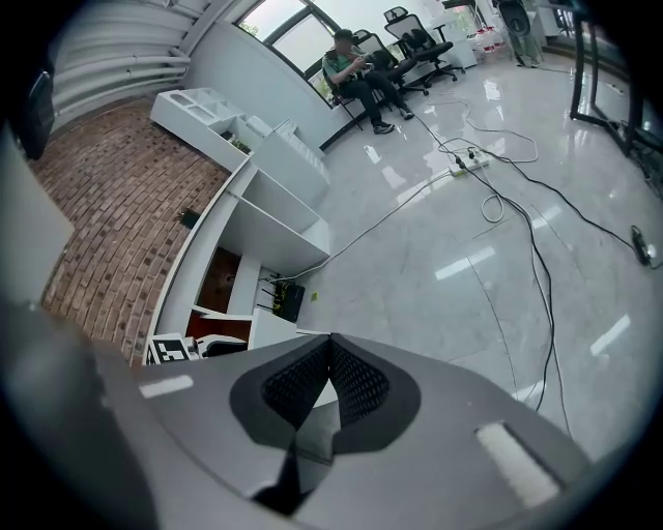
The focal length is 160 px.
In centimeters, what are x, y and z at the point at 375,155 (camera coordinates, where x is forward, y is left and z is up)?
(124.5, -39.2, 93.3)

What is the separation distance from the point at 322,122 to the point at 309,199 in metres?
1.473

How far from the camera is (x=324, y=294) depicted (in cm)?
94.8

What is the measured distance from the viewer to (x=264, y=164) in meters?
1.280

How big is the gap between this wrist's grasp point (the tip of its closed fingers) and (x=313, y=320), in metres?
0.876

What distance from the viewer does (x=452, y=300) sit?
0.497m

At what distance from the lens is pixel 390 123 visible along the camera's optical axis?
135.8 cm

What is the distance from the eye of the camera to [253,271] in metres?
0.999

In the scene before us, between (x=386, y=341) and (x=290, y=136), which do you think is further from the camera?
(x=290, y=136)

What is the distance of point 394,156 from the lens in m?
1.068

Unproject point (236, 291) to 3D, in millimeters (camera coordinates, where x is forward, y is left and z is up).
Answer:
(851, 576, -198)

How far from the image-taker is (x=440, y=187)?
0.709m

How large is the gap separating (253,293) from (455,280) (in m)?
1.086

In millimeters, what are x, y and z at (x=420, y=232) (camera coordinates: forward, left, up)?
(703, -430, 128)

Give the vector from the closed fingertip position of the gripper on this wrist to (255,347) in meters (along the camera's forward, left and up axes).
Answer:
(0.143, 0.135, -0.111)

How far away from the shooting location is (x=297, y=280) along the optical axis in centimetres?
119.9

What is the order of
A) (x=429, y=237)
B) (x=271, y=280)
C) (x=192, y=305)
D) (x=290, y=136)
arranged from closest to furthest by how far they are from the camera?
(x=192, y=305), (x=429, y=237), (x=271, y=280), (x=290, y=136)

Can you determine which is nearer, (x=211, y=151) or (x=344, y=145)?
(x=211, y=151)

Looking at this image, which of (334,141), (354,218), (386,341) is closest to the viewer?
(386,341)

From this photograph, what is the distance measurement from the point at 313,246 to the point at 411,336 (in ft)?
2.375

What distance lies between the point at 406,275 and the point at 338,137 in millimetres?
2524

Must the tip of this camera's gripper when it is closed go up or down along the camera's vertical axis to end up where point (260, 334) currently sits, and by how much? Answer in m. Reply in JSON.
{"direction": "down", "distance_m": 0.095}

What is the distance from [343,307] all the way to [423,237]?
0.538 m

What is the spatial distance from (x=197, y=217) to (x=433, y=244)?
1161mm

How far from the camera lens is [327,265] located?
1.041 m

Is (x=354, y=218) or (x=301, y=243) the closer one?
(x=301, y=243)

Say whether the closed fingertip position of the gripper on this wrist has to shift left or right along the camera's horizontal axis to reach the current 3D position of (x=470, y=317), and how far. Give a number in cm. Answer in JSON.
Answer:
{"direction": "right", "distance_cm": 49.9}
